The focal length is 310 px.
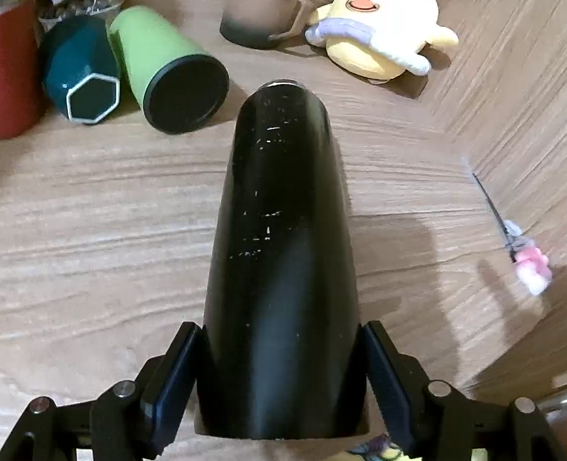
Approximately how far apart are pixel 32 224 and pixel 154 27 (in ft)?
0.60

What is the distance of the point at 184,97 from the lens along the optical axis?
0.20m

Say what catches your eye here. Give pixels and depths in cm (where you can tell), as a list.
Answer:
- green cup (167,74): 17.2 cm
- red flask (2,69)
- brown mug (260,3): 29.9 cm
- black cup (280,276): 10.1 cm
- teal cup (81,69): 16.1 cm
- pen (511,236): 28.0 cm

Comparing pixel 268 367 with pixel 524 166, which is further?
pixel 524 166

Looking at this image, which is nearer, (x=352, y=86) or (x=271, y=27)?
(x=271, y=27)

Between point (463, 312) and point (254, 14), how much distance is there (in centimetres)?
38.3

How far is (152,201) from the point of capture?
178mm

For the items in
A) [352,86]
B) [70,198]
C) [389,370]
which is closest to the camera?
[389,370]

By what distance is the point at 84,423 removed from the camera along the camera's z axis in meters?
0.06

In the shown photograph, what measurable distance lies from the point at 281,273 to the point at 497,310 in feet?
0.72

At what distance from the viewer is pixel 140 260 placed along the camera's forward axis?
0.502ft

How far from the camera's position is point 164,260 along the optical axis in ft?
0.52

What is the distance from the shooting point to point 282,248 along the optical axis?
10.7 centimetres

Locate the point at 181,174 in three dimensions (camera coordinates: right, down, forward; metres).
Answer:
(-0.067, -0.038, 0.197)

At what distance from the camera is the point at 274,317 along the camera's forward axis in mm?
92

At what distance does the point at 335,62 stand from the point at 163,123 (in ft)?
1.02

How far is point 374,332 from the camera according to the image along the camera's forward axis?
99 millimetres

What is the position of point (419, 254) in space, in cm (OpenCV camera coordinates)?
(10.2, 1.7, 21.9)
